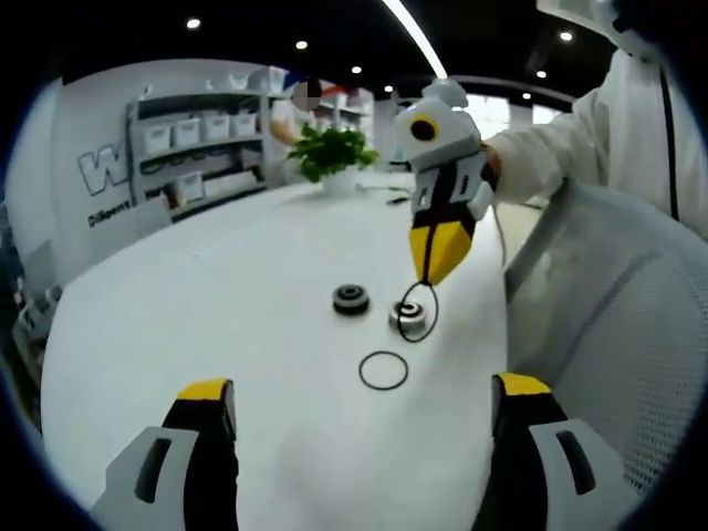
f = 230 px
The real-world distance between pixel (505, 312) and pixel (291, 299) is approximately 274 mm.
Measured in 3D, the distance from pixel (303, 347) to pixel (237, 347) is 74 mm.
The depth gap between pixel (330, 371) and the farther pixel (330, 118) is 3049 mm.
Between pixel (505, 312) and pixel (237, 347), the nearer to the camera turns out to be pixel (237, 347).
